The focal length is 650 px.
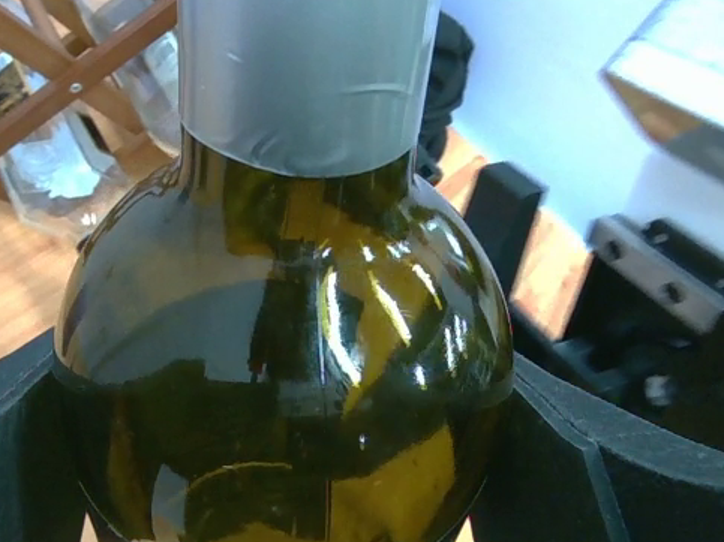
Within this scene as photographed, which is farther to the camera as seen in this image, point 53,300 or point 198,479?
point 53,300

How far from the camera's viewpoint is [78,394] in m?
0.088

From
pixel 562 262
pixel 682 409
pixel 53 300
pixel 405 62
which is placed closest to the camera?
pixel 405 62

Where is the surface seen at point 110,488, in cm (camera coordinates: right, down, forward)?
(-3.6, 3.1, 8.9)

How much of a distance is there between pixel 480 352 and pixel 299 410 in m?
0.028

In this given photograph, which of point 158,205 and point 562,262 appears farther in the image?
point 562,262

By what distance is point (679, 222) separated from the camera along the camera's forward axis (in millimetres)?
182

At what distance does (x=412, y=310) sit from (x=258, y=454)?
0.027 metres

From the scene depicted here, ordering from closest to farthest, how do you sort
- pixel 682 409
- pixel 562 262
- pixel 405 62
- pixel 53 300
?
pixel 405 62 → pixel 682 409 → pixel 53 300 → pixel 562 262

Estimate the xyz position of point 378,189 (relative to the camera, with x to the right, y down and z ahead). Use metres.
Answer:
(0.002, -0.010, 0.081)

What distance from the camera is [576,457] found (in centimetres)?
8.4

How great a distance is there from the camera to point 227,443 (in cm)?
8.0

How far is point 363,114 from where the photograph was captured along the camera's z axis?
0.240 ft

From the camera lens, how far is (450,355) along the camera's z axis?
0.288 feet

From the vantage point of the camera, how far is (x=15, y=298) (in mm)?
462

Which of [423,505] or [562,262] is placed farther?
[562,262]

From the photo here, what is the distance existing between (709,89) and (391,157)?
3.62 inches

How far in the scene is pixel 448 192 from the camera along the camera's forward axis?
754mm

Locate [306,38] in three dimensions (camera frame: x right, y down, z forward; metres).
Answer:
(-0.006, -0.024, 0.067)

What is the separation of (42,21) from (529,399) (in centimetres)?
41.8

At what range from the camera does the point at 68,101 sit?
1.292 feet
